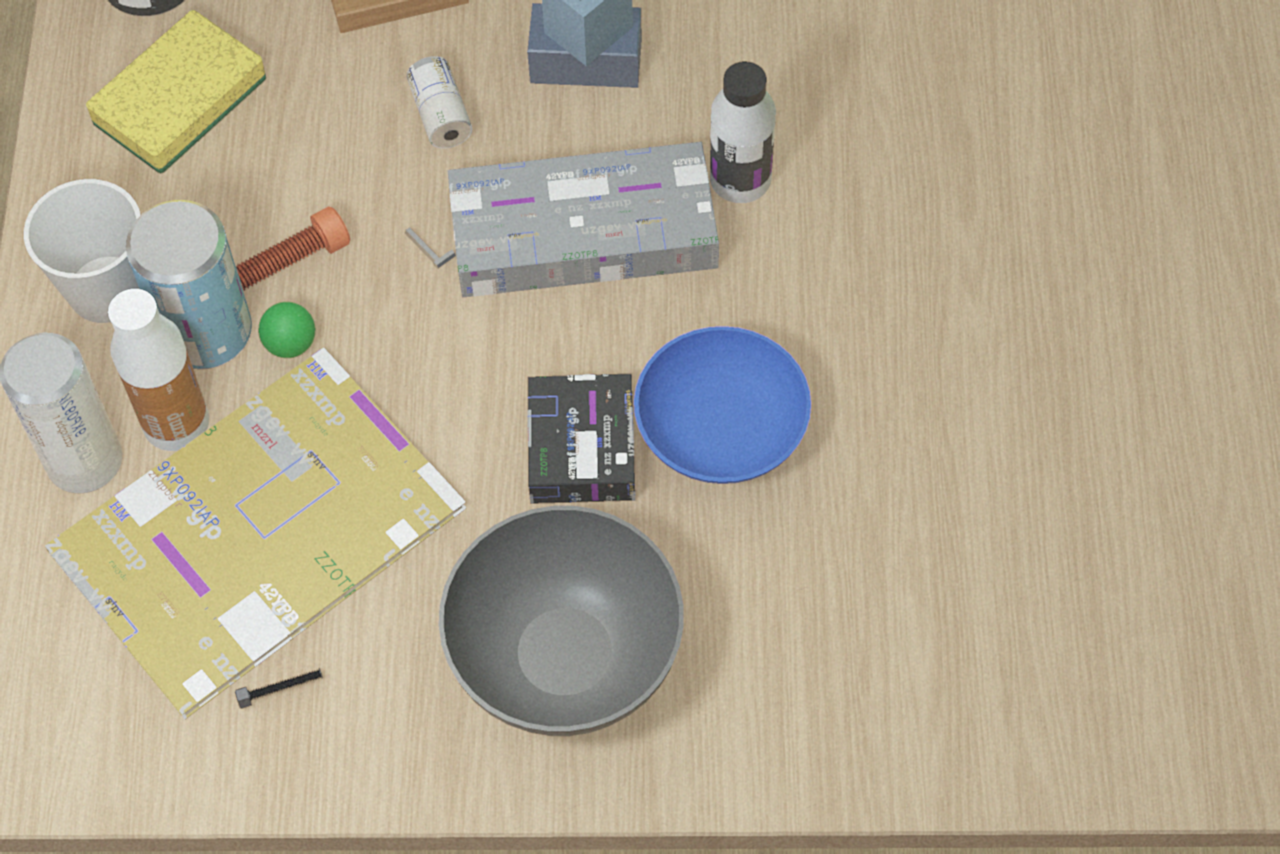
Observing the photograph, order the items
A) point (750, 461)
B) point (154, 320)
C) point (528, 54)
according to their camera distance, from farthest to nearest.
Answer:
1. point (528, 54)
2. point (750, 461)
3. point (154, 320)

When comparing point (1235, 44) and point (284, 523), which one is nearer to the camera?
point (284, 523)

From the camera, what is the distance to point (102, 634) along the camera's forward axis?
1.570 m

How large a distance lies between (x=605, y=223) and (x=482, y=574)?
0.927ft

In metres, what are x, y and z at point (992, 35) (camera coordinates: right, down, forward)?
(0.266, -0.296, 1.793)

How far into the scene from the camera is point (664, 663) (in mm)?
1513

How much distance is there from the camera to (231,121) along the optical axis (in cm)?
176.4

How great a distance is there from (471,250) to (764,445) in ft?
0.816

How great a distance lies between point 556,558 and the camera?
1568 mm

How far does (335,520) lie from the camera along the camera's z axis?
159.7 centimetres

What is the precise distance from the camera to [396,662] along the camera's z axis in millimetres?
1558

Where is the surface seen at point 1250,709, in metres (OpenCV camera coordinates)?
(0.395, 0.183, 1.536)

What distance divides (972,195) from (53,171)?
26.51 inches

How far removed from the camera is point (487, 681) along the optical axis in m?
1.532

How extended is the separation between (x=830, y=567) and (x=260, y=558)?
1.249ft

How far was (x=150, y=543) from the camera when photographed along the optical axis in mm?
1590

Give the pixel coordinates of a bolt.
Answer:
[251, 695]

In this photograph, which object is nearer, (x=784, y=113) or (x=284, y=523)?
(x=284, y=523)

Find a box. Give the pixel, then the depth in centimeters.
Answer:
(583,219), 167.8 centimeters
